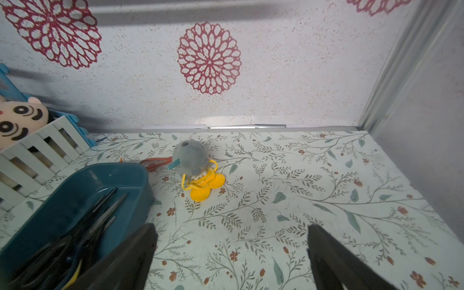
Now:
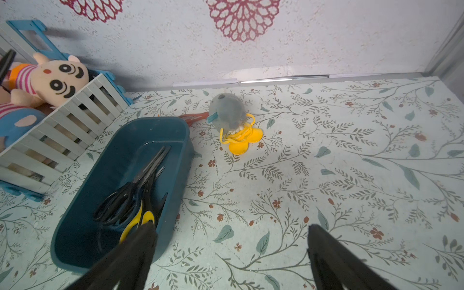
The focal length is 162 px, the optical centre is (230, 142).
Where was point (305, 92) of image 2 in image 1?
[265, 140]
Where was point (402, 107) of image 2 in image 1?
[343, 156]
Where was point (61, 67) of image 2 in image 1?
[17, 109]
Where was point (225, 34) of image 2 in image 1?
[195, 87]
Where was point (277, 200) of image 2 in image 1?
[234, 251]
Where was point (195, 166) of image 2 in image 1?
[153, 215]
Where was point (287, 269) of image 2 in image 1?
out of view
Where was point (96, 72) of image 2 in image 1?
[58, 114]
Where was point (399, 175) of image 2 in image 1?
[343, 220]
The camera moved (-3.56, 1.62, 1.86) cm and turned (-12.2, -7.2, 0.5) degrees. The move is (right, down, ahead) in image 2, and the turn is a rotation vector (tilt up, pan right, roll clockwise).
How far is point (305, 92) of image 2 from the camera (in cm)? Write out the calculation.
In image 1: (265, 140)
Lens distortion: small
Without the rotation = (265, 140) rotated by (12.2, 7.2, -0.5) degrees = (288, 104)
Parallax in x = 288 − 305 = -17 px
Pixels from centre = 288 − 230 = 58 px
Depth = (focal length × move right − pixels from centre × move ahead) ÷ parallax = (162 × (-3.56) − 58 × 1.86) ÷ (-17) = (-576.72 − 107.88) ÷ (-17) = -684.6 ÷ (-17) = 40.3 cm
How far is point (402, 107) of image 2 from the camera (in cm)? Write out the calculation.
In image 1: (343, 156)
Lens distortion: small
Without the rotation = (343, 156) rotated by (12.2, 7.2, -0.5) degrees = (377, 120)
Parallax in x = 377 − 402 = -25 px
Pixels from centre = 377 − 230 = 147 px
Depth = (focal length × move right − pixels from centre × move ahead) ÷ parallax = (162 × (-3.56) − 147 × 1.86) ÷ (-25) = (-576.72 − 273.42) ÷ (-25) = -850.14 ÷ (-25) = 34.0 cm
